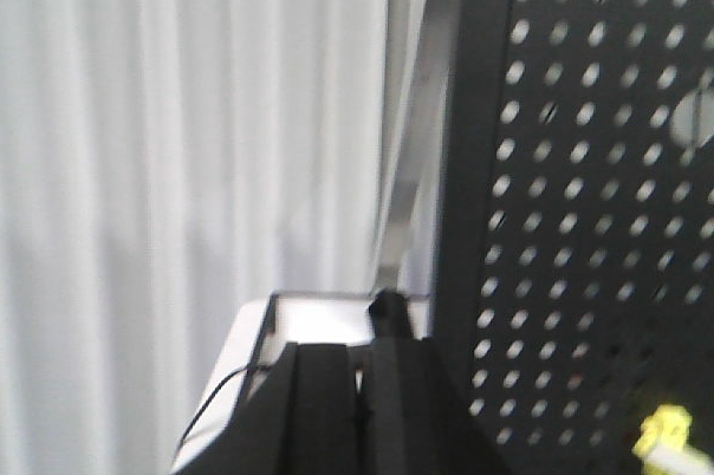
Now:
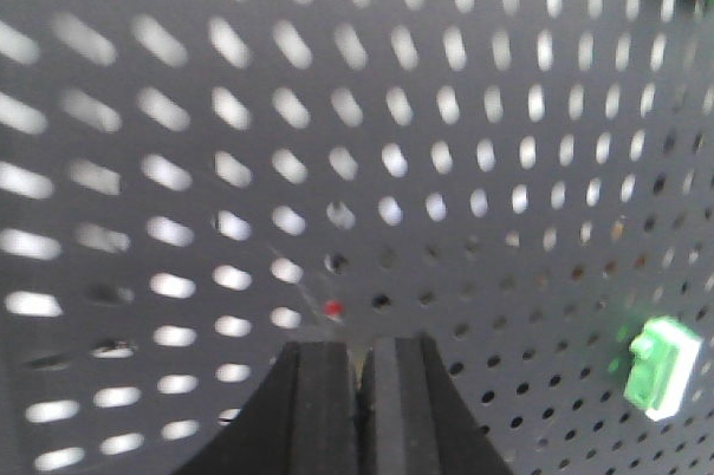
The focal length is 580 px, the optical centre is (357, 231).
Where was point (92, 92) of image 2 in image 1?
[544, 206]
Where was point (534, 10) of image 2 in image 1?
out of view
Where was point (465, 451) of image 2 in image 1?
on the gripper
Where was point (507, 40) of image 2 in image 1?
out of view
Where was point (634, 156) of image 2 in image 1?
out of view
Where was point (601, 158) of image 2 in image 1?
out of view
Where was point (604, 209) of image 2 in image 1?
out of view
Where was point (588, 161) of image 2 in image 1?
out of view
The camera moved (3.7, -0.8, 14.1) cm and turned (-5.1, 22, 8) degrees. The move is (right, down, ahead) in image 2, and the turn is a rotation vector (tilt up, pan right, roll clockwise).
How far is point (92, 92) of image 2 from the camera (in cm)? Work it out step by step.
Match in image 1: (544, 206)
Lens distortion: small
Without the rotation = (544, 206) rotated by (5.1, -22, -8) degrees = (308, 146)
Shift in x = 308 - 92 = 216 px
Pixels from centre = 308 - 357 = -49 px
Depth = (focal length * move right - pixels from centre * move ahead) / shift = (580 * 3.7 - (-49) * 14.1) / 216 = (2146 - (-690.9)) / 216 = 2836.9 / 216 = 13.1 cm
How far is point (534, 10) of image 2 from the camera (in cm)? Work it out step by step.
Match in image 1: out of view, so can't triangulate
Depth by eye ≈ 16.8 cm
